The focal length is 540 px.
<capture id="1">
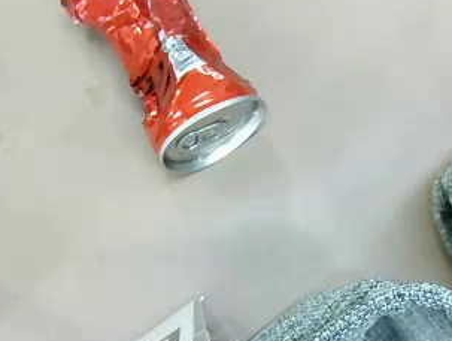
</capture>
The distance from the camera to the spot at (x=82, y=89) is twenty-eight centimetres.
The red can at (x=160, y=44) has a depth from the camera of twenty-three centimetres.
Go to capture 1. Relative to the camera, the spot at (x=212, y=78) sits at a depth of twenty-two centimetres.
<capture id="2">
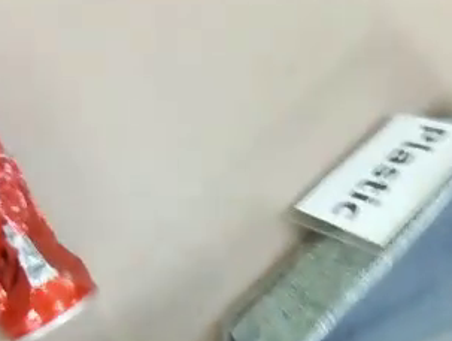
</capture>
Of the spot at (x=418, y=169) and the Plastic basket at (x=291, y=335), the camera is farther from the spot at (x=418, y=169).
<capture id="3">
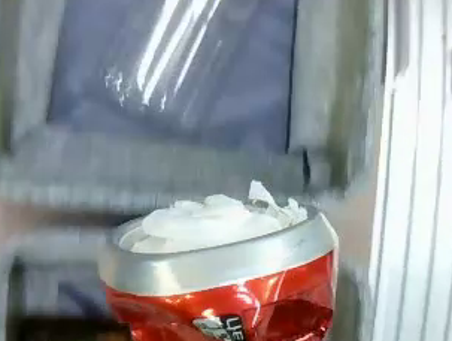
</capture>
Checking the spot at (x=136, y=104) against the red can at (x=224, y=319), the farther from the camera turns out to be the spot at (x=136, y=104).
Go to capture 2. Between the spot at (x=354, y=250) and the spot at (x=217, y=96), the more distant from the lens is the spot at (x=217, y=96).
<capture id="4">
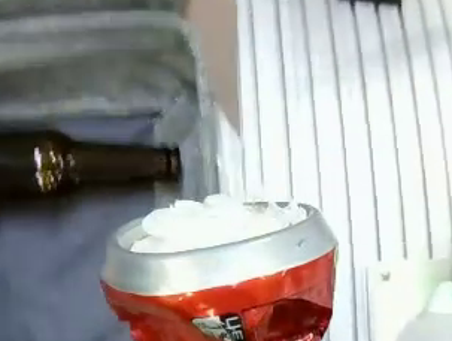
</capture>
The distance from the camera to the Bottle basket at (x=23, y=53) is thirty-four centimetres.
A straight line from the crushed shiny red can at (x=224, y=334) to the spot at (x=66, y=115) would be thirty-two centimetres long.
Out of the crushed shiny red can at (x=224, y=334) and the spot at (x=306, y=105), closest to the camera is the crushed shiny red can at (x=224, y=334).
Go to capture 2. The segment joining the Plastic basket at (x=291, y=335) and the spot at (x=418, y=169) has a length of thirteen centimetres.
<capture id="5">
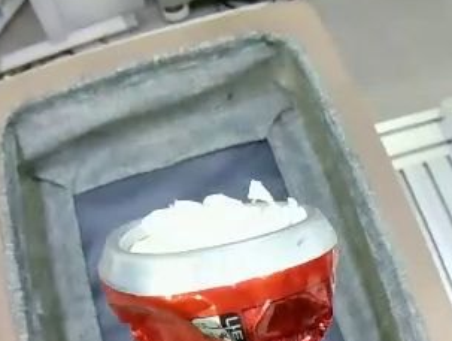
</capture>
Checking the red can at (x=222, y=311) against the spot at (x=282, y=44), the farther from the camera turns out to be the spot at (x=282, y=44).
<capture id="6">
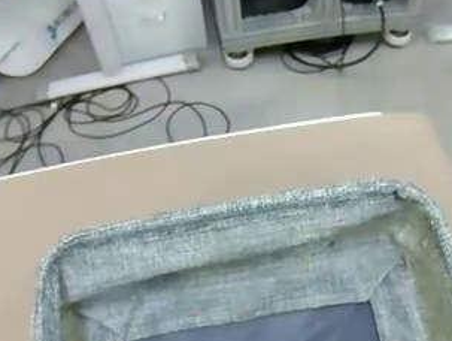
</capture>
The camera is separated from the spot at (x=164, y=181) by thirty-nine centimetres.
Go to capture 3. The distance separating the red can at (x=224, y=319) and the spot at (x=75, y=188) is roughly nineteen centimetres.
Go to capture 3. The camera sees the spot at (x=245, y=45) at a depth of thirty-seven centimetres.
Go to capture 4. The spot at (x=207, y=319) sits ten centimetres from the camera.
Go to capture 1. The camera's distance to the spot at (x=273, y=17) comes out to twenty-eight centimetres.
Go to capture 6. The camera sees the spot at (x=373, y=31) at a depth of one hundred sixty centimetres.
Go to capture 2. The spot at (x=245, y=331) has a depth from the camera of twenty-nine centimetres.
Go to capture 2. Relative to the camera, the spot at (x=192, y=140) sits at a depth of thirty-two centimetres.
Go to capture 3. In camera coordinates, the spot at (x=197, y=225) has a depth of eleven centimetres.
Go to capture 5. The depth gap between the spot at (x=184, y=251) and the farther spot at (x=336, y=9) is one hundred fifty-one centimetres.
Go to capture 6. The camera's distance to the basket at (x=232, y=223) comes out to twenty-nine centimetres.
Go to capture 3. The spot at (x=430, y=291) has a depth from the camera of fifty-three centimetres.
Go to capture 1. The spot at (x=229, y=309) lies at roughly twenty-four centimetres from the camera.
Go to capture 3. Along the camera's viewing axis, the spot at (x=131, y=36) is thirty-six centimetres out.
